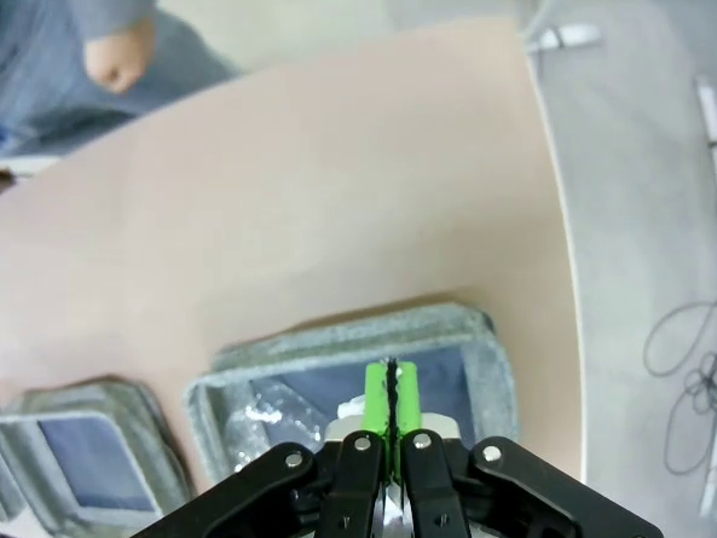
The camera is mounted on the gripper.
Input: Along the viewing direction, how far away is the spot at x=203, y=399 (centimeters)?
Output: ~38.0 centimeters
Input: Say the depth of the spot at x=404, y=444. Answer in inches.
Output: ~4.1 inches
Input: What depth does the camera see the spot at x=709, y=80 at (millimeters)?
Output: ~1052 millimeters
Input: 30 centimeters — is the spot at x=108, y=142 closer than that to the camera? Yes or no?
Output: No
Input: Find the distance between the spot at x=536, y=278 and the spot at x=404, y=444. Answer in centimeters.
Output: ~31.1 centimeters
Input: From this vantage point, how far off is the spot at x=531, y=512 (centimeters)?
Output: ~8.3 centimeters
